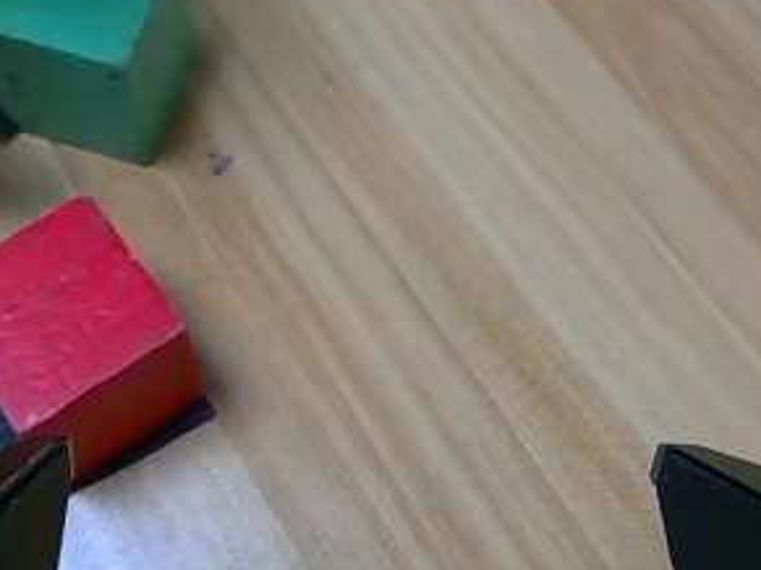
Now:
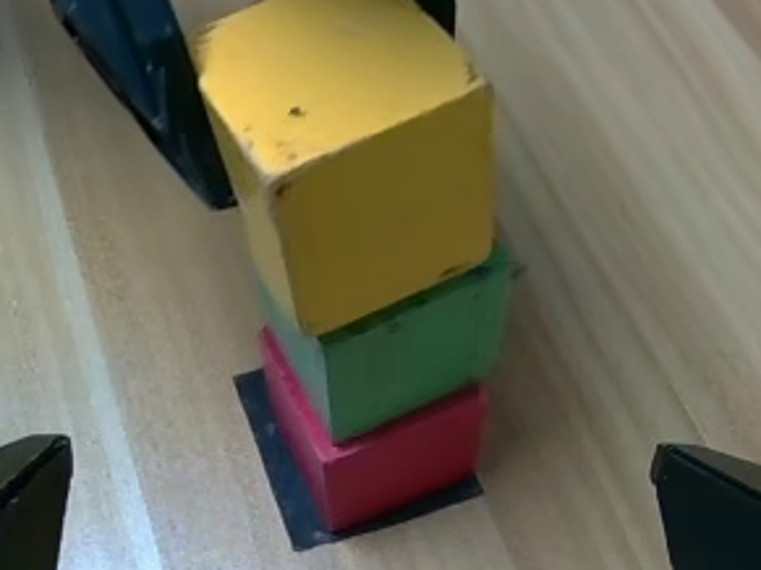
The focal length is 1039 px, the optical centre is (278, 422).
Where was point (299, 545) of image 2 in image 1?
hidden
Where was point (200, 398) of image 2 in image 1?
out of view
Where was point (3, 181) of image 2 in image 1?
out of view
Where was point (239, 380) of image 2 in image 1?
out of view
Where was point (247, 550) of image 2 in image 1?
out of view
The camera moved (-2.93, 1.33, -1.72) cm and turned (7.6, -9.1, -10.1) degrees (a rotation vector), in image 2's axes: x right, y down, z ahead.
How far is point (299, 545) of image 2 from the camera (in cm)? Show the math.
Match in image 1: hidden, so can't triangulate
Depth ≈ 25.6 cm
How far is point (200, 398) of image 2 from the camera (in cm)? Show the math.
Match in image 1: out of view, so can't triangulate
Depth ≈ 27.8 cm
